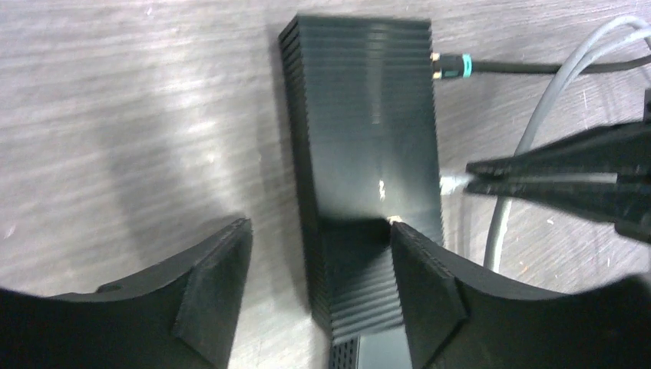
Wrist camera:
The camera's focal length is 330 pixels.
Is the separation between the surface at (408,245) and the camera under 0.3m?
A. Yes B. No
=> A
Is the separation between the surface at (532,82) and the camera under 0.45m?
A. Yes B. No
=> A
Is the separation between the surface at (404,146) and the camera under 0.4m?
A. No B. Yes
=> B
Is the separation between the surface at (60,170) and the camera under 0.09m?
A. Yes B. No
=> B
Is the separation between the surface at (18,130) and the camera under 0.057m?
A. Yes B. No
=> B
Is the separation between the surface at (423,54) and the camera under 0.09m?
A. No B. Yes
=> A
